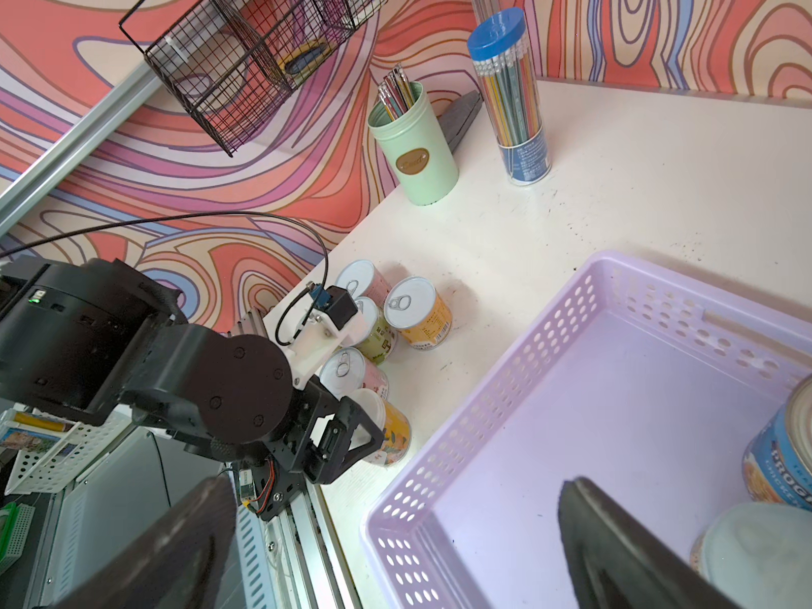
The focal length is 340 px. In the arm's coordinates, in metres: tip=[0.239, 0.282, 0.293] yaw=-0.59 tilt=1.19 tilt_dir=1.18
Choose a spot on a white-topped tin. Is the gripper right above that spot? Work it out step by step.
White-topped tin: pixel (797, 553)
Going straight down, the gripper lands at: (546, 570)
Error right in the picture ≈ 0.139 m
Error up in the picture ≈ 0.001 m
Picture right, in the arm's axes = (cos(yaw), sin(yaw)) = (cos(-0.59), sin(-0.59)) = (0.831, -0.556)
Picture up, in the arm's axes = (-sin(yaw), cos(yaw)) = (0.556, 0.831)
Move = error right × picture right + error up × picture up = 0.139 × (0.831, -0.556) + 0.001 × (0.556, 0.831) = (0.116, -0.076) m
New position = tip + move = (0.239, 0.282) + (0.116, -0.076) = (0.355, 0.206) m
Distance to move = √(0.116² + (-0.076)²) = 0.139 m
Lined up (within 0.02 m)? 0.139 ≥ 0.02, so no
